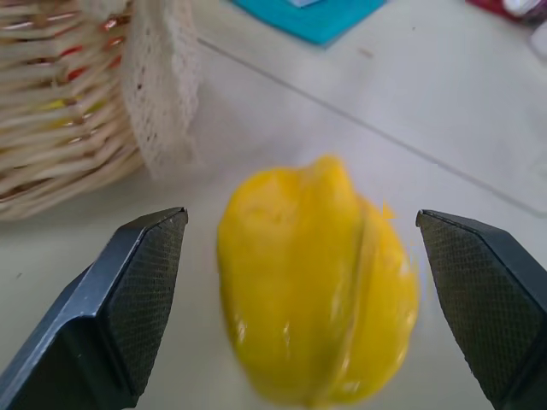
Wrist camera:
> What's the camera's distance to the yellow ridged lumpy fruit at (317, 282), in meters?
0.084
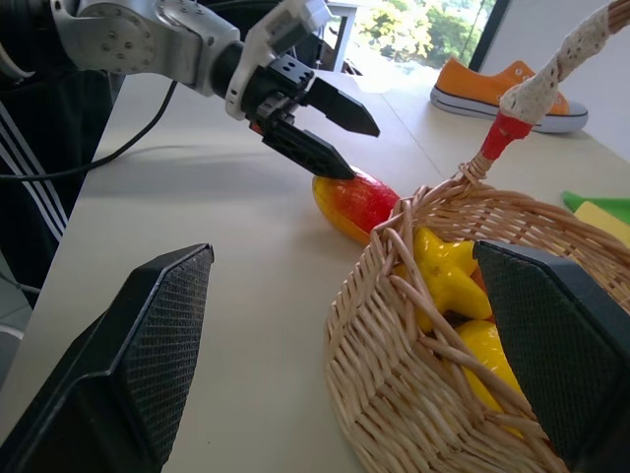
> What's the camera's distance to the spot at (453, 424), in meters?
0.150
